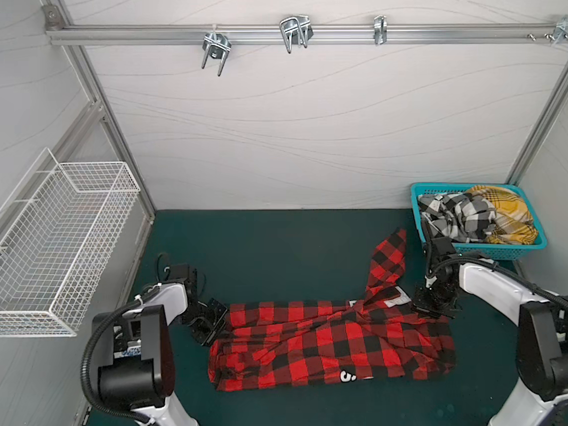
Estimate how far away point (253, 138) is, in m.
1.074
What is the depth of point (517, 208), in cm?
108.0
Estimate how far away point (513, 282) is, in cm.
59.1
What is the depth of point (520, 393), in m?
0.574
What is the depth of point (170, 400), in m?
0.566
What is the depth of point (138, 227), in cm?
122.6
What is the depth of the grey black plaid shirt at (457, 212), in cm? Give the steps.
Physical span ≈ 23.4 cm
Edges: (418, 201), (496, 222)
Span in pixels = sqrt((496 - 418)^2 + (222 - 201)^2) = 81 px
Focal length ≈ 370 px
Depth = focal length * physical span / span in pixels = 370 * 23.4 / 81 = 106.9 cm
